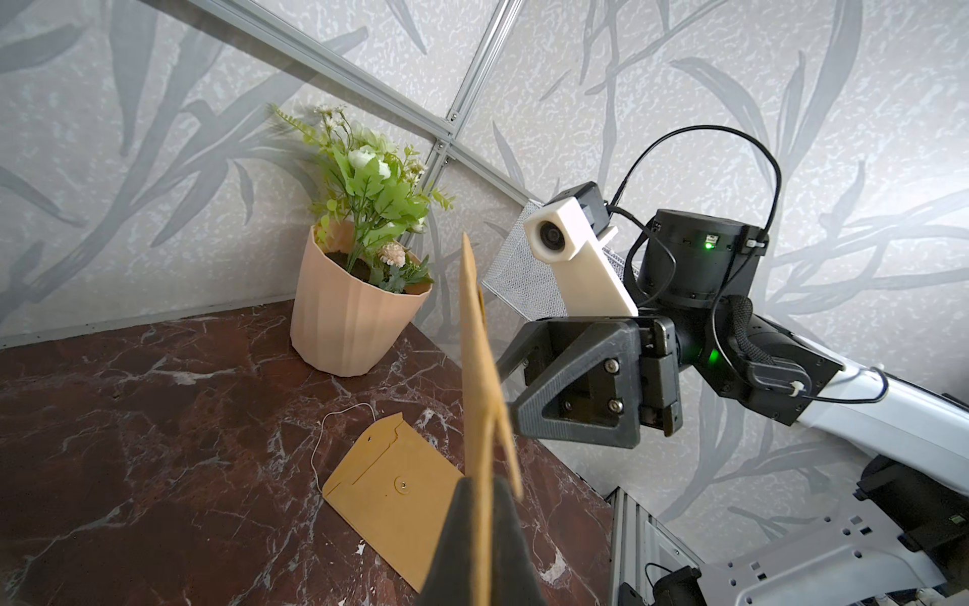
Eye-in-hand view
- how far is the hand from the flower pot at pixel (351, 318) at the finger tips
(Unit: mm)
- about 438 millimetres
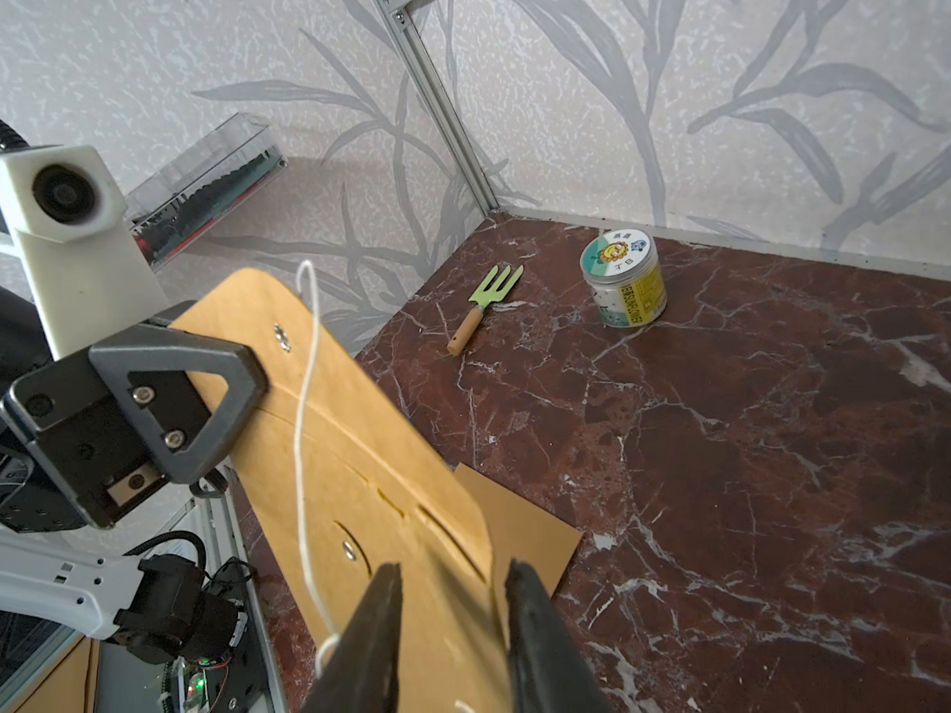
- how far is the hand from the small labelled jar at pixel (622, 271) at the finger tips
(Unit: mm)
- about 443 millimetres
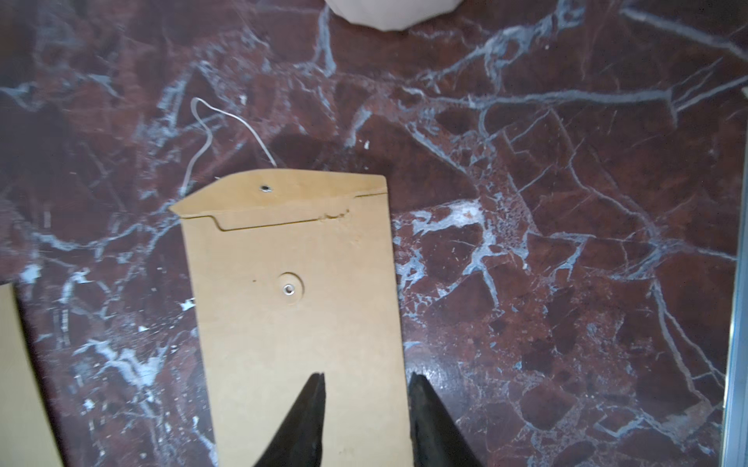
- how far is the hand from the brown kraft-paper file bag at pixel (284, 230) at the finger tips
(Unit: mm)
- about 142 millimetres
